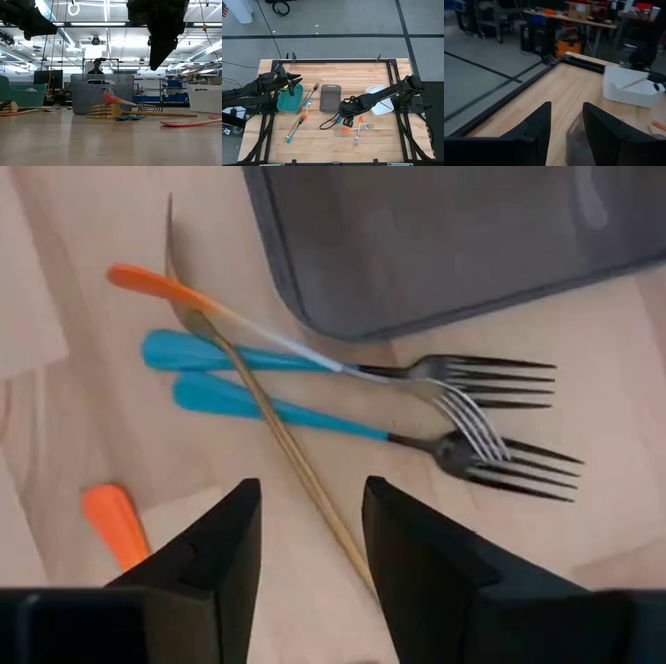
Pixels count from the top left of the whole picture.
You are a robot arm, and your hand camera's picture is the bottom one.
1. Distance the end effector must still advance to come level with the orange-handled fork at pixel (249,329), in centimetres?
10.9
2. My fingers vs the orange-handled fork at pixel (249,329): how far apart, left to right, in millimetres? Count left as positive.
22
